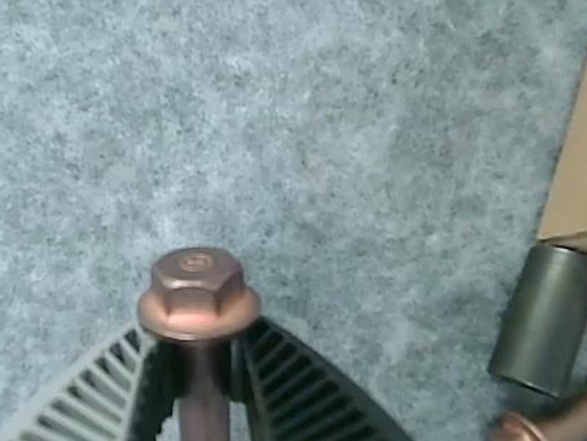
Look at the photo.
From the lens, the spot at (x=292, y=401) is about 0.100 m away.
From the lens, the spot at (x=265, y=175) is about 0.163 m away.
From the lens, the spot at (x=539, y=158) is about 0.176 m away.
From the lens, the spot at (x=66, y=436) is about 0.090 m away.
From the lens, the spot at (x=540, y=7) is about 0.180 m away.
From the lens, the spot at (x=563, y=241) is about 0.161 m away.
